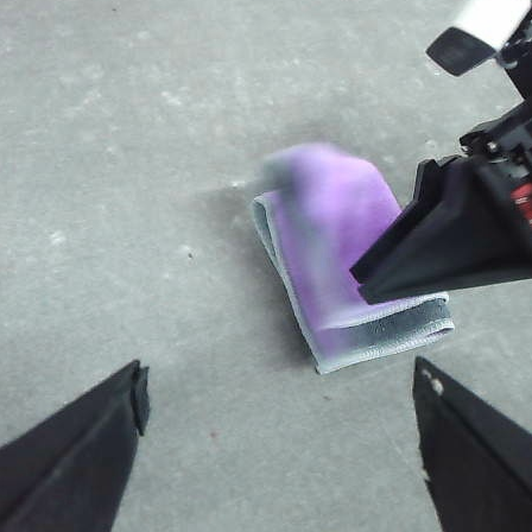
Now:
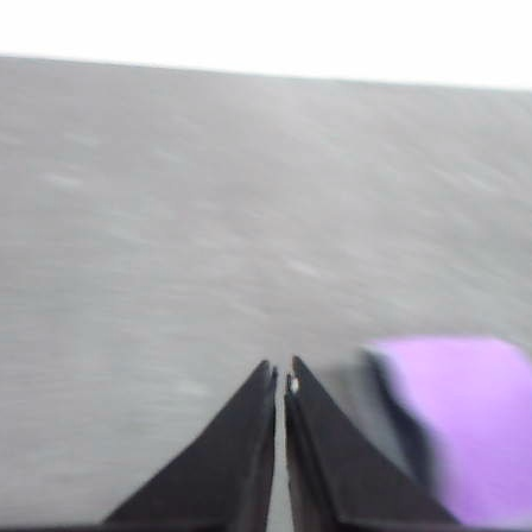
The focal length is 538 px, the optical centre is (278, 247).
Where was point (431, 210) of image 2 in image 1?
[298, 10]
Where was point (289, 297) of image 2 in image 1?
[141, 128]
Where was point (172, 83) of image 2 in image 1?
out of view
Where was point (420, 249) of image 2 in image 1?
[283, 60]
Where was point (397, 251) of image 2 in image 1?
[258, 63]
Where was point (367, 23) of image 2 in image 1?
out of view
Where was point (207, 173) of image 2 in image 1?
out of view
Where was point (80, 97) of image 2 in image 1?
out of view
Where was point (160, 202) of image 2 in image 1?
out of view
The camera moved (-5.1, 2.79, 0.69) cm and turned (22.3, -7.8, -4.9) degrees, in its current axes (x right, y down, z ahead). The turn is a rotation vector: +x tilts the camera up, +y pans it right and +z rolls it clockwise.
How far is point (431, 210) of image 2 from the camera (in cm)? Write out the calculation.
Match in image 1: (298, 10)
Lens distortion: small
With the camera's turn undone = (298, 10) rotated by (-22.3, 7.8, 4.9) degrees = (378, 237)
Shift in x = 378 - 431 = -53 px
Pixels from centre = 378 - 278 = 100 px
Depth = (focal length * move right - pixels from centre * move ahead) / shift = (538 * (-5.1) - 100 * 0.69) / (-53) = (-2743.8 - 69) / (-53) = -2812.8 / (-53) = 53.1 cm
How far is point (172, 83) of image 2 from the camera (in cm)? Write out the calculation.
Match in image 1: out of view, so can't triangulate
Depth by eye ≈ 68.0 cm
